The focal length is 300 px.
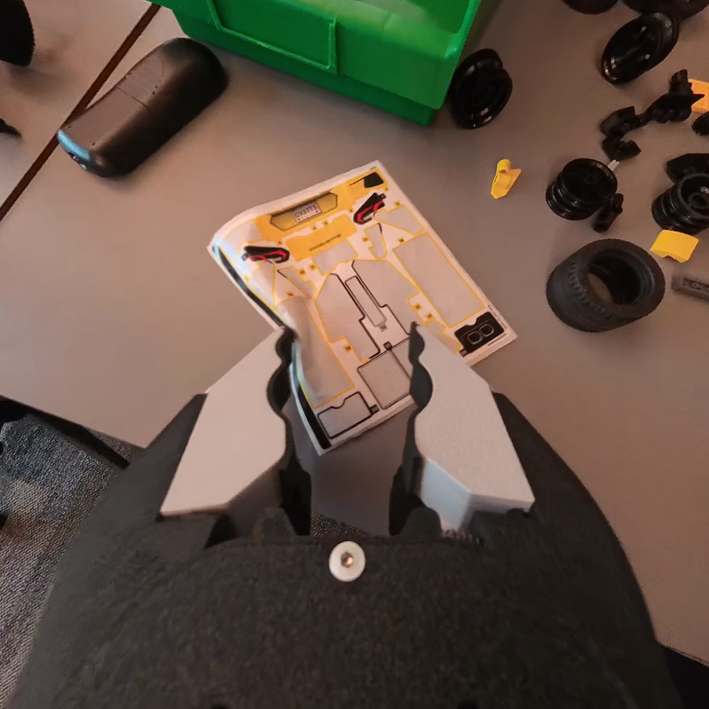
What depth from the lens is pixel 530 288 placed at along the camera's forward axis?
16.4cm

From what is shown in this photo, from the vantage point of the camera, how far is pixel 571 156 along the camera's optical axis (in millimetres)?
187

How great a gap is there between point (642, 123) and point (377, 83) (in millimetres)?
171

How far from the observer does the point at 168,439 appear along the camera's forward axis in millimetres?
76

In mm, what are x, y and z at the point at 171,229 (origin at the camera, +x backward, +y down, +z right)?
(-172, -72, -105)

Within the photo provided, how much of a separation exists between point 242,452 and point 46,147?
250 millimetres

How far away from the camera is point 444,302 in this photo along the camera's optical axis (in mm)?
162

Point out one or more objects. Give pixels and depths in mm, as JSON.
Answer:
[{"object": "sticker sheet", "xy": [383, 276], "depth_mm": 166}, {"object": "black case", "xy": [142, 107], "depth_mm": 173}, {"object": "grey table", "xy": [115, 288], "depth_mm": 162}, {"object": "green bin", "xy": [325, 38], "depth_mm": 154}, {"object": "tyre", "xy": [606, 284], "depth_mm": 161}]

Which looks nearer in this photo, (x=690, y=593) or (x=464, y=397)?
(x=464, y=397)

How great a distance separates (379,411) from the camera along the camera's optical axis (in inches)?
5.78

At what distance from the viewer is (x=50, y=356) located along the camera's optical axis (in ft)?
0.499

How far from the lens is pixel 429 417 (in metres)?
0.083

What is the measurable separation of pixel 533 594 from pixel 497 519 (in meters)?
0.015

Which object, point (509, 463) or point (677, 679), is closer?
point (509, 463)

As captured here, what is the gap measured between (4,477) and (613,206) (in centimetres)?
134.2

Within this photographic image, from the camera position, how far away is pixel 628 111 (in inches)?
7.38

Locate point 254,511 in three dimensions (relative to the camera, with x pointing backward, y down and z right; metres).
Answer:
(-0.065, 0.034, -0.022)

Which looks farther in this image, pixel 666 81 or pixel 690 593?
pixel 666 81
